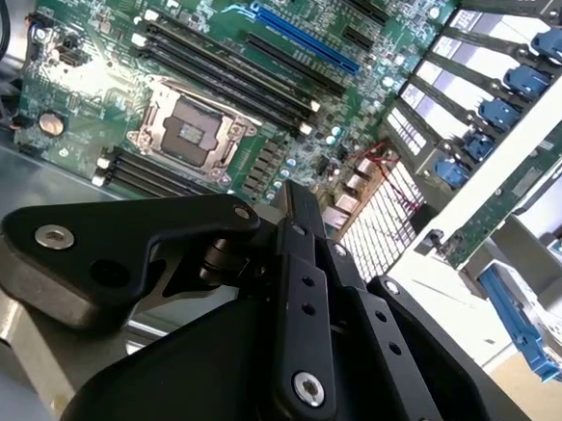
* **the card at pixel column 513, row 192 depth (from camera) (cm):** 31.9
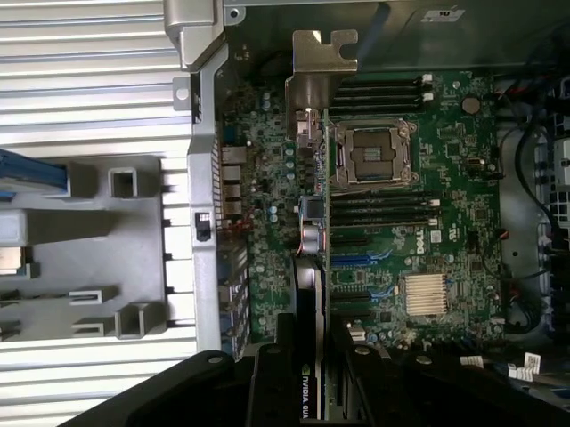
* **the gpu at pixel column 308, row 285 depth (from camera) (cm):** 15.0
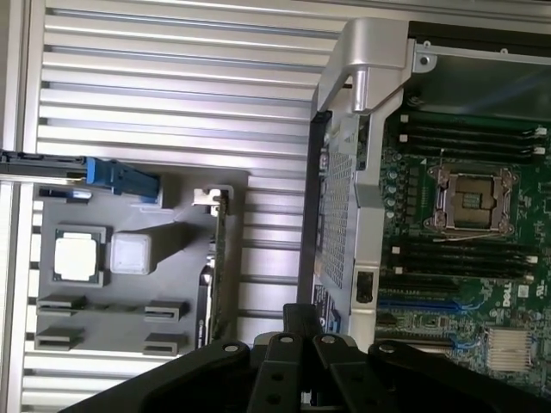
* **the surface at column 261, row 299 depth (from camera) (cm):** 38.1
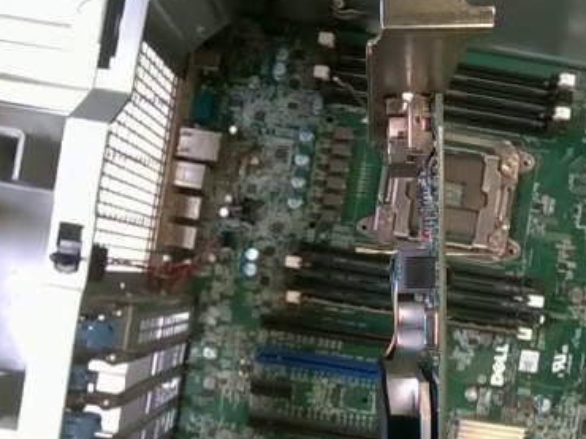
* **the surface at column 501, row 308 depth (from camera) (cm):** 37.0
